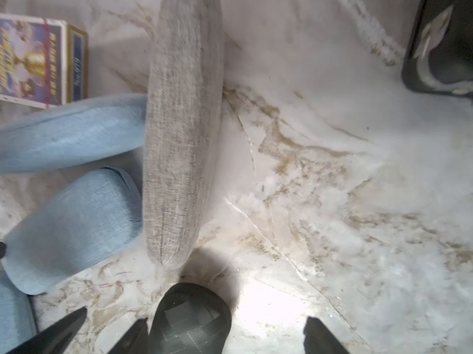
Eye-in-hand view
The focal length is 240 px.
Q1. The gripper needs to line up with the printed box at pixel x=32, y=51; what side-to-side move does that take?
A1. Left 15.1 cm

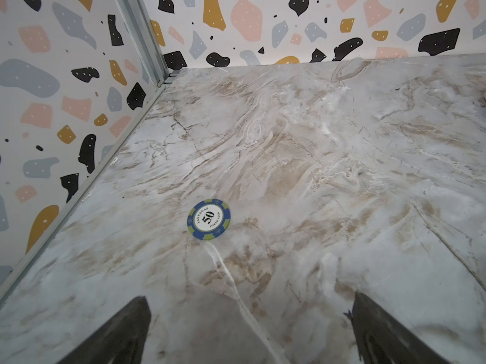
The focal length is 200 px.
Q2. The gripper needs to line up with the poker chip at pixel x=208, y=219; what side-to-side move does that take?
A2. Left 3.8 cm

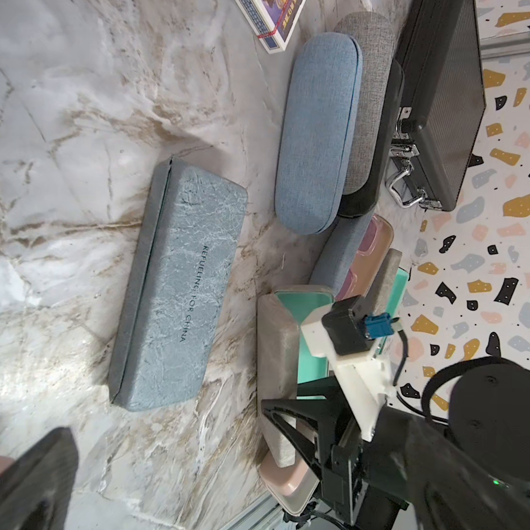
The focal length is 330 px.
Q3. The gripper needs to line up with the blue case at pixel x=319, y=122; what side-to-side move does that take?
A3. Right 6.9 cm

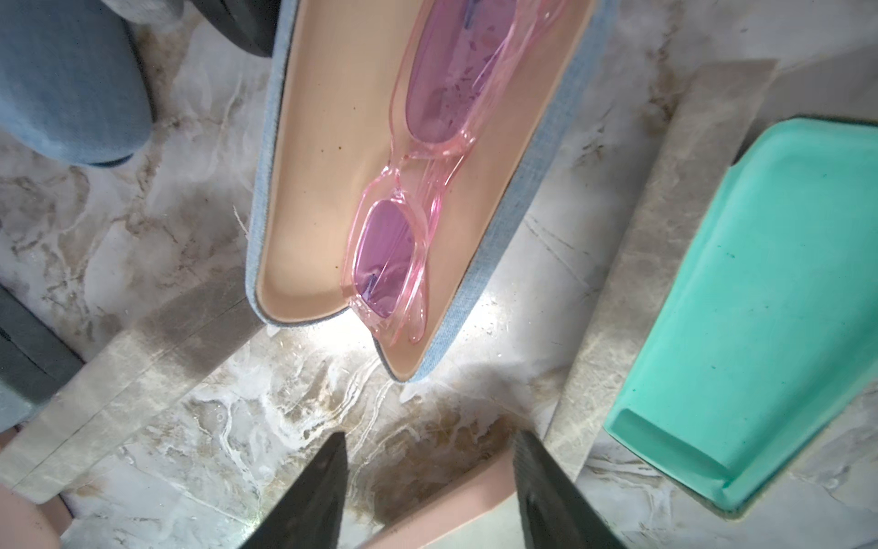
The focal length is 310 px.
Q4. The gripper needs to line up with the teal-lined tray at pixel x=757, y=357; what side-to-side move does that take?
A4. Right 14.8 cm

